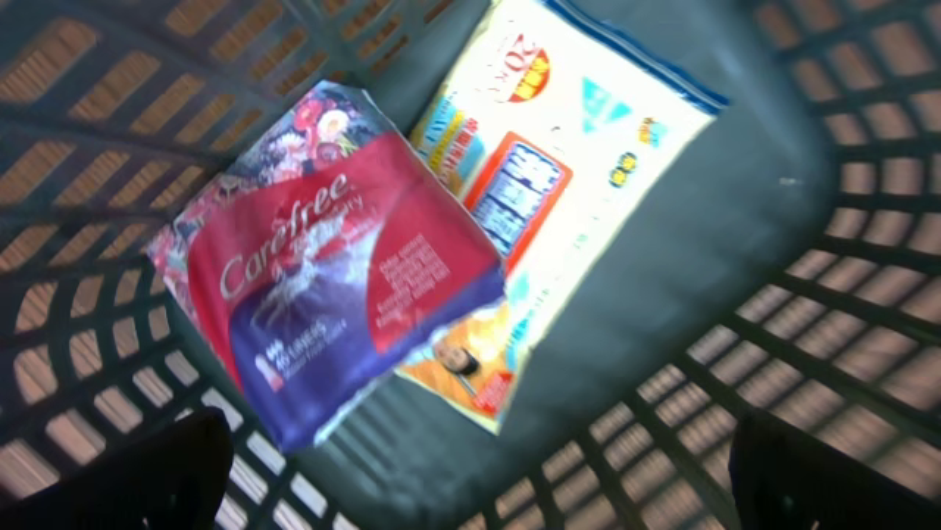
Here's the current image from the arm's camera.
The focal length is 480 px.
Sideways move to line up with the yellow packet located at (590,162), please. Write numbers in words. -> six centimetres to the right
Test item: indicate whether the Carefree pack located at (331,258) is located left or right of the gripper. -> left
how far forward along the gripper's pointing direction is the basket located at (824,175) relative to the finger tips
Write numbers in words. -> twenty centimetres
With 30 centimetres more along my pointing direction, would I still be short of the yellow packet located at (590,162)? (Y/N) -> N
